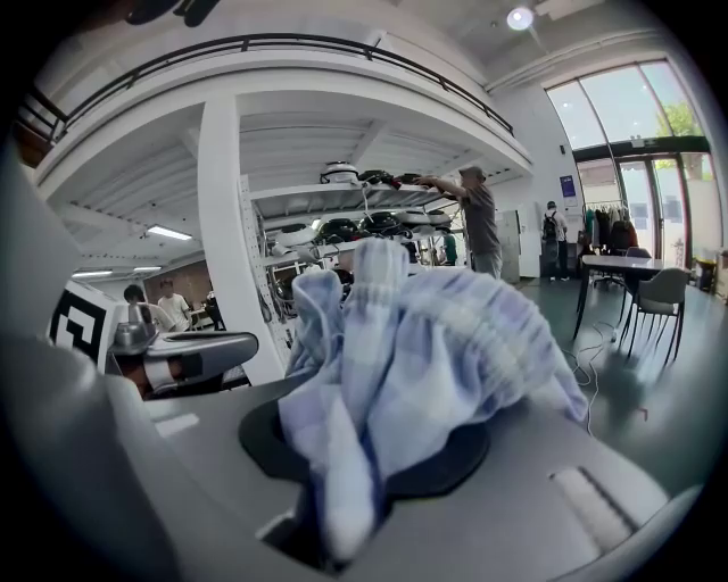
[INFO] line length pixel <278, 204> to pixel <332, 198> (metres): 0.42
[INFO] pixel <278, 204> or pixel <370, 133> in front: pixel <278, 204>
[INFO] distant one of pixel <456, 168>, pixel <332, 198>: pixel <456, 168>
